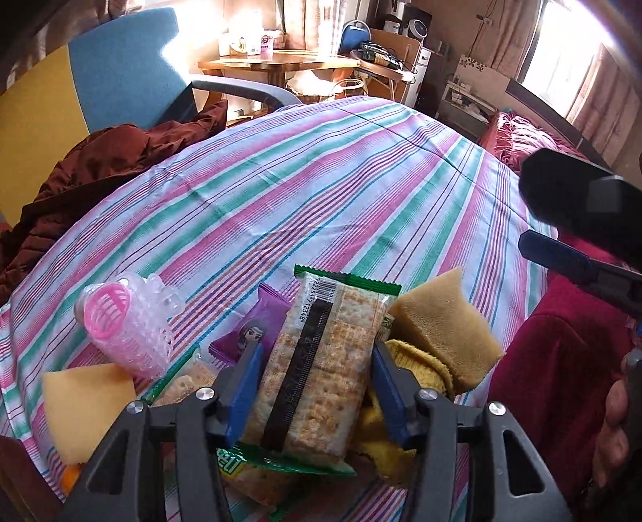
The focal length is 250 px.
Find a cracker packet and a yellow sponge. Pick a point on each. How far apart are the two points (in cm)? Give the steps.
Cracker packet: pixel (313, 386), depth ~ 10.0 cm
Yellow sponge: pixel (435, 318), depth ~ 12.8 cm
Offset in the image plane ~ 7.4 cm
Depth offset = 12.8 - 10.0 = 2.8 cm
Straight-line distance = sqrt(offset in the image plane**2 + depth offset**2) = sqrt(7.4**2 + 2.8**2) = 7.9 cm
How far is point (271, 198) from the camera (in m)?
0.233
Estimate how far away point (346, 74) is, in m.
0.816
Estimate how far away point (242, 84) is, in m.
0.478
